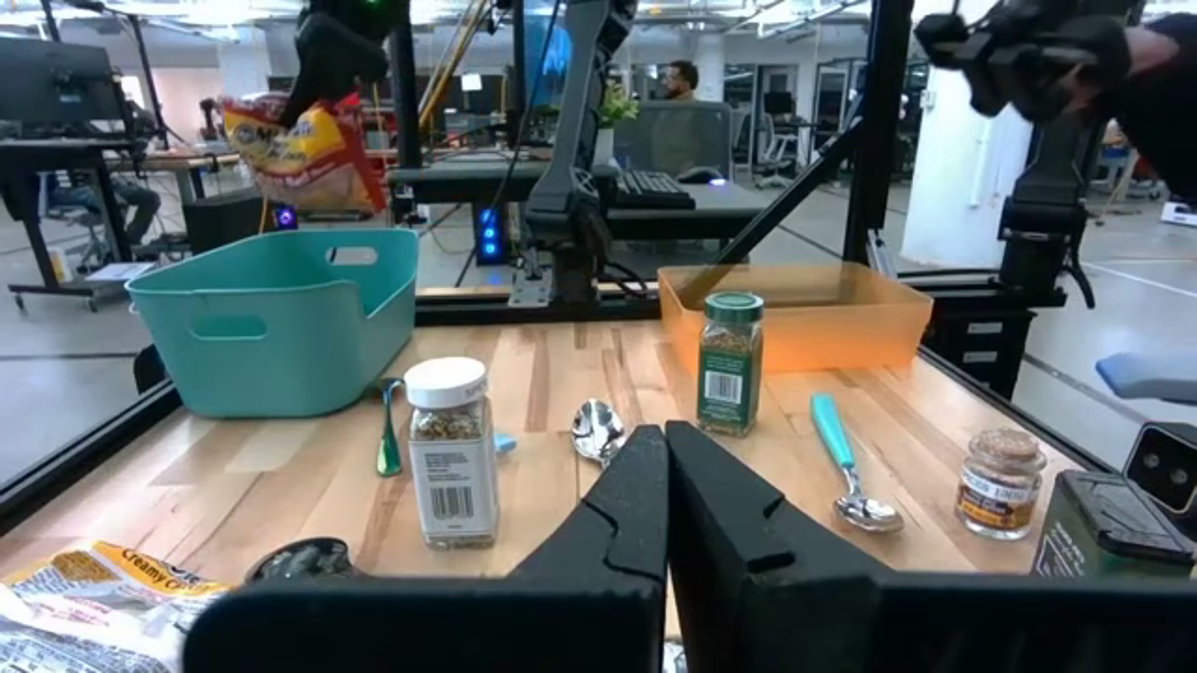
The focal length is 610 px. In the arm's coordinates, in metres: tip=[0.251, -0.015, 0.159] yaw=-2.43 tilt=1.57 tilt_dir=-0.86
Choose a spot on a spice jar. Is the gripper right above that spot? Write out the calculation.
Spice jar: pixel (451, 436)
Going straight down, the gripper lands: below the picture
Error right in the picture ≈ -0.097 m
Error up in the picture ≈ 0.198 m
Picture right, in the arm's axes = (cos(yaw), sin(yaw)) = (cos(-2.43), sin(-2.43)) = (-0.757, -0.653)
Picture up, in the arm's axes = (-sin(yaw), cos(yaw)) = (0.653, -0.757)
Move = error right * picture right + error up * picture up = -0.097 * (-0.757, -0.653) + 0.198 * (0.653, -0.757) = (0.203, -0.087) m
New position = tip + move = (0.251, -0.015) + (0.203, -0.087) = (0.454, -0.102) m
Length of the move = sqrt(0.203^2 + (-0.087)^2) = 0.221 m
Lined up (within 0.02 m)? 0.221 >= 0.02, so no
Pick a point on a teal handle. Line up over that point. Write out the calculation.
Teal handle: pixel (825, 414)
Going straight down, the gripper lands: below the picture
Error right in the picture ≈ 0.161 m
Error up in the picture ≈ 0.339 m
Picture right, in the arm's axes = (cos(yaw), sin(yaw)) = (cos(-2.43), sin(-2.43)) = (-0.757, -0.653)
Picture up, in the arm's axes = (-sin(yaw), cos(yaw)) = (0.653, -0.757)
Move = error right * picture right + error up * picture up = 0.161 * (-0.757, -0.653) + 0.339 * (0.653, -0.757) = (0.099, -0.362) m
New position = tip + move = (0.251, -0.015) + (0.099, -0.362) = (0.350, -0.377) m
Length of the move = sqrt(0.099^2 + (-0.362)^2) = 0.375 m
Already lined up (within 0.02 m)? 0.375 >= 0.02, so no
